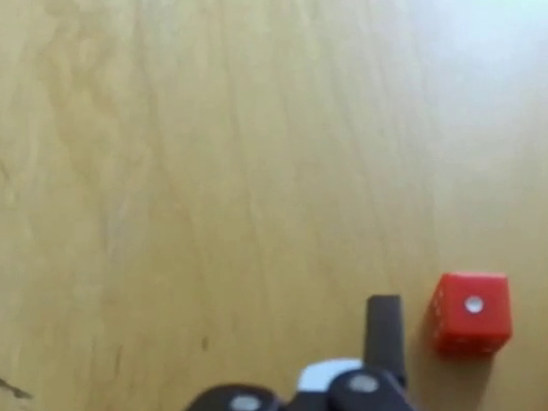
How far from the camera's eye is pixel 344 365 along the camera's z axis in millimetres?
162

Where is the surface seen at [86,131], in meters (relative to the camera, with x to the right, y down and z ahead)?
(-0.046, -0.018, 0.199)

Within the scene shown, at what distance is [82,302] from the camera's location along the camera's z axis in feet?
0.588

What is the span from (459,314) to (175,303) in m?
0.065

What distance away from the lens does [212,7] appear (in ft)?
0.706

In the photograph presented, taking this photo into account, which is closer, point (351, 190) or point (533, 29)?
point (351, 190)

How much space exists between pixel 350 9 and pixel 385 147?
0.144 ft

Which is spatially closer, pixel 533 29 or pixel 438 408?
pixel 438 408

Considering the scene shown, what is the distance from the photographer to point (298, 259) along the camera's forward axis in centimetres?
18.3

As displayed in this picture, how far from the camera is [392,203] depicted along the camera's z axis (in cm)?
18.9

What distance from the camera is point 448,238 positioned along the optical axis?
18.4cm

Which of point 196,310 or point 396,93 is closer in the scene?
point 196,310

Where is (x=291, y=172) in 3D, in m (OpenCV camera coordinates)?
(0.005, -0.008, 0.193)

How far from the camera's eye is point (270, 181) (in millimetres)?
192

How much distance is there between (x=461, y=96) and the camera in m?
0.202

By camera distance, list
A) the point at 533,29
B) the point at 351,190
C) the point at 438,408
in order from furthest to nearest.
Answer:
the point at 533,29 > the point at 351,190 > the point at 438,408

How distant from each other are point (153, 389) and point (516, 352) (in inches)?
3.30

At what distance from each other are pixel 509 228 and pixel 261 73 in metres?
0.077

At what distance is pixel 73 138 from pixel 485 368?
0.378 ft

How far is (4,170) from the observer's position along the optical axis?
0.638 feet

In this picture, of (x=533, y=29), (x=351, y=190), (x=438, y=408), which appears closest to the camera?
(x=438, y=408)

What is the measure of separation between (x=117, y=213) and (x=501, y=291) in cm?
9.3

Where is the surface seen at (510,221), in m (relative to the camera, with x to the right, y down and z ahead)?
(0.060, 0.004, 0.186)
